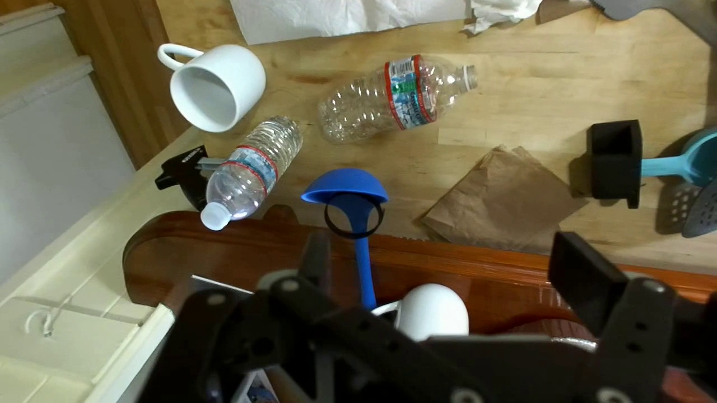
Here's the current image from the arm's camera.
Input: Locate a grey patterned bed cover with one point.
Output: I don't see the grey patterned bed cover anywhere in the frame.
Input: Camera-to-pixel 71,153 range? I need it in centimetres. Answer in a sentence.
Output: The camera is 166.2 centimetres from pixel 71,153.
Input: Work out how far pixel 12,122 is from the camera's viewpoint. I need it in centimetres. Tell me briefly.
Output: 141.1 centimetres or so.
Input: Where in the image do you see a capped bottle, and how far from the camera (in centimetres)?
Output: 251,167, 46.8 centimetres
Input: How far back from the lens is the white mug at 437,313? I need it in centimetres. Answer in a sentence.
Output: That's 43.0 centimetres.
